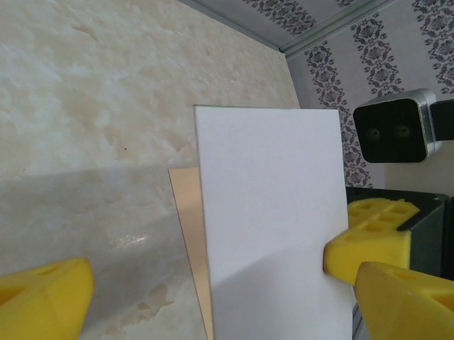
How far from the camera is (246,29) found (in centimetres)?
67.6

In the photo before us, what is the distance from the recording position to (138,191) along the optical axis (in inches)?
12.40

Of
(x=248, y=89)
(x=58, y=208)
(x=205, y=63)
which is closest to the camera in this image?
(x=58, y=208)

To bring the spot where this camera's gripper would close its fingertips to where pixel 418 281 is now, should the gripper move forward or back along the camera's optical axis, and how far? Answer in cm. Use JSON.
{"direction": "back", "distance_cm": 1.8}

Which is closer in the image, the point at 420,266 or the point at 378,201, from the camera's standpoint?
the point at 420,266

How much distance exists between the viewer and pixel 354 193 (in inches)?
7.95

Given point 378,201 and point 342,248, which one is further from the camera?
point 378,201

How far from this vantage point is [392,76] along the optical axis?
2.266 ft

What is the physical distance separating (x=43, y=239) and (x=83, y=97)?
0.489 ft

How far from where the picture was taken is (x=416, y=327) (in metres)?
0.067

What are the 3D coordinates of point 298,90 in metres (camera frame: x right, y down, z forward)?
(0.231, -0.247, 0.838)

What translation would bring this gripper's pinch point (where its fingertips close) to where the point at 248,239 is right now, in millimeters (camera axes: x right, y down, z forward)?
(9, -8, 18)

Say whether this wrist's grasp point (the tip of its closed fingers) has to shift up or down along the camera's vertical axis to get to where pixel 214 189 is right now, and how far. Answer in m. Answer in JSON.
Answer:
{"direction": "up", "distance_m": 0.028}

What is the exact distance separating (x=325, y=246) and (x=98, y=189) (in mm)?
228

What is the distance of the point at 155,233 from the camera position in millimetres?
318

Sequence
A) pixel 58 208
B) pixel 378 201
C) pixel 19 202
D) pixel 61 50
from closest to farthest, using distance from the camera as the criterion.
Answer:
1. pixel 378 201
2. pixel 19 202
3. pixel 58 208
4. pixel 61 50

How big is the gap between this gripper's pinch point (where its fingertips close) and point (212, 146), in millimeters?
45

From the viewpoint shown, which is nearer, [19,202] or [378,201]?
[378,201]

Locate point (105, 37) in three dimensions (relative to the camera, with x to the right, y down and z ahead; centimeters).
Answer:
(-14.0, -16.2, 33.4)

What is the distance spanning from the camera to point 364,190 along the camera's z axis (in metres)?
0.199

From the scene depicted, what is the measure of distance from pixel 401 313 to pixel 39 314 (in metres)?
0.093

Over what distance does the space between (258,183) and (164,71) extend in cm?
33.3

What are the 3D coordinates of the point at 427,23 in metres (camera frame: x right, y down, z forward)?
(0.475, -0.345, 0.638)

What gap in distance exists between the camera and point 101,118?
302mm

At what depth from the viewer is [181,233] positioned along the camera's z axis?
34.6cm

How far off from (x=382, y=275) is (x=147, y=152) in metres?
0.298

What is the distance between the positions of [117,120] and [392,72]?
68.7 centimetres
